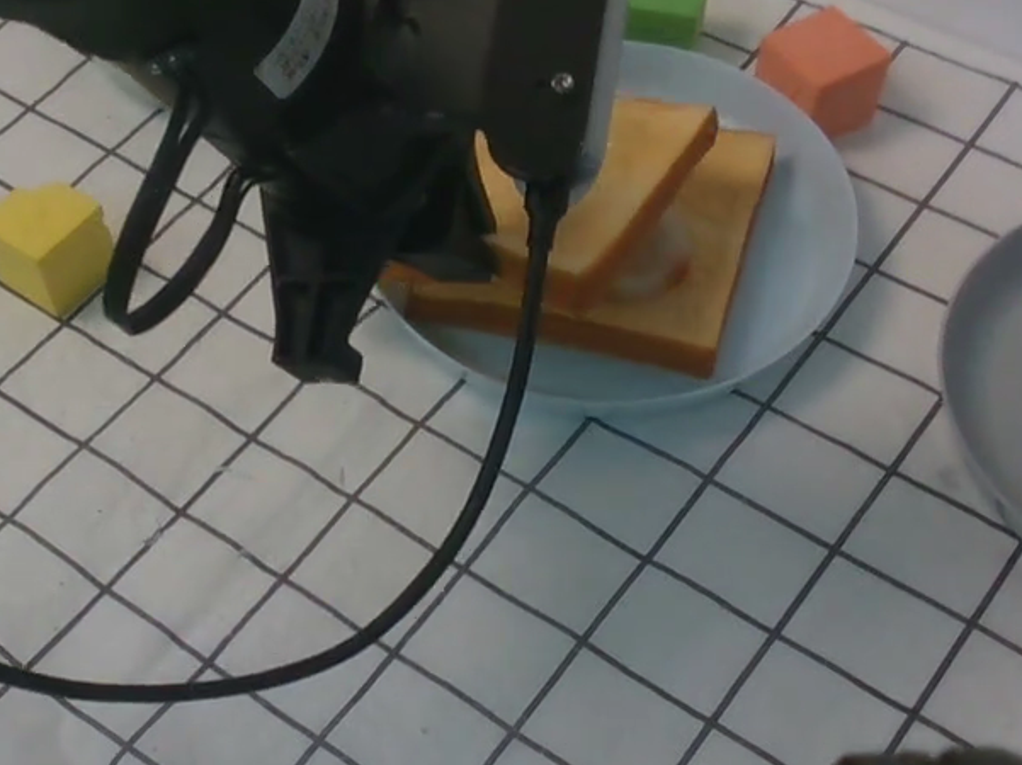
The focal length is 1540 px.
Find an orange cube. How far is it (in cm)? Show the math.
Pixel: (820, 58)
Opposite edges: (780, 28), (876, 106)
Size in pixels = √((876 - 780)² + (106 - 28)²) = 124 px
Actual size ≈ 5.0 cm
Depth = focal length · actual size / size in pixels = 1540 · 5.0 / 124 = 62.1 cm
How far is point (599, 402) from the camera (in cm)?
54.9
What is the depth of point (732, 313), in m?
0.584
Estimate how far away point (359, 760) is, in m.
0.500
